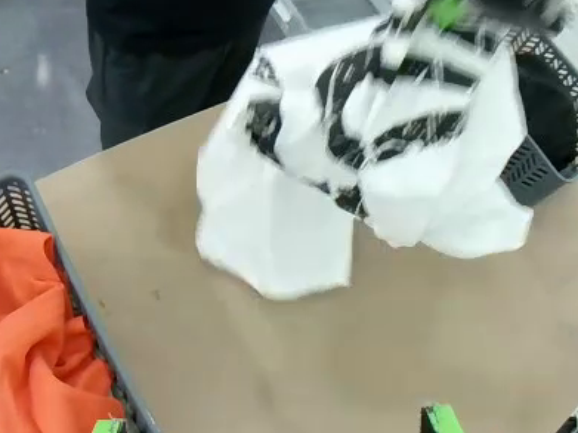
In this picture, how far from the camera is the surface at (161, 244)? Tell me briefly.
Depth: 57.8 centimetres.

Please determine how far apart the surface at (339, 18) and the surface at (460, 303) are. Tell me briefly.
Around 175.5 centimetres, point to point.

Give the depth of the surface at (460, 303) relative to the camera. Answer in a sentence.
It's 63.8 centimetres away.

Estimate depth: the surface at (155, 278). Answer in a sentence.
The depth is 55.9 centimetres.

